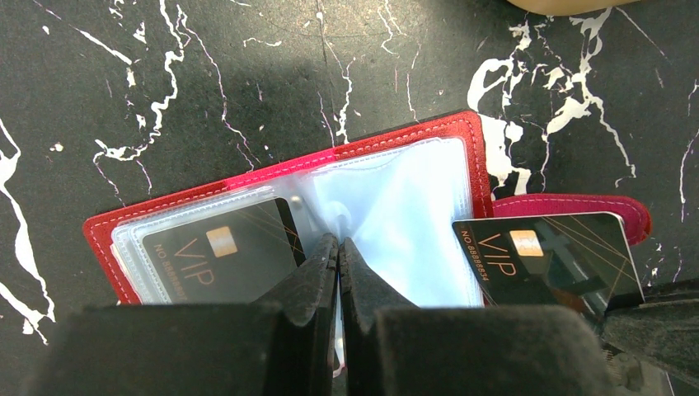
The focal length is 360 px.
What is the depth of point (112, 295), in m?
0.150
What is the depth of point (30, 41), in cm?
11.7
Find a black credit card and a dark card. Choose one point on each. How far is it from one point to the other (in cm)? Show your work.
Black credit card: at (222, 257), depth ≈ 14.7 cm
Dark card: at (549, 259), depth ≈ 11.8 cm
Difference across the image ≈ 11.9 cm
Depth difference = 14.7 - 11.8 = 2.9 cm
Distance = sqrt(difference across the image^2 + depth difference^2) = sqrt(11.9^2 + 2.9^2) = 12.2 cm
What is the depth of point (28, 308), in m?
0.148
